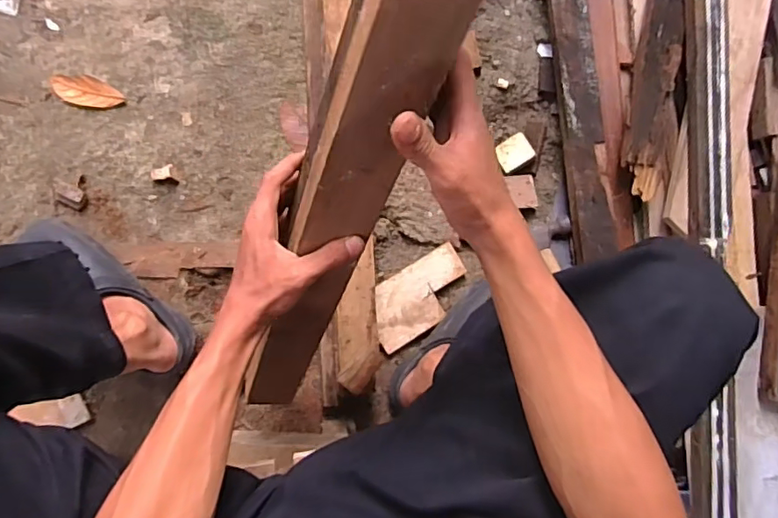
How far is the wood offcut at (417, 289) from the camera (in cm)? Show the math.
Opposite edges: (376, 325), (466, 269)
Real size ≈ 16.8 cm
Size in pixels = √((466 - 376)² + (325 - 269)²) = 106 px
Focal length ≈ 550 px
Distance = focal length × real size / size in pixels = 550 × 16.8 / 106 = 87.2 cm
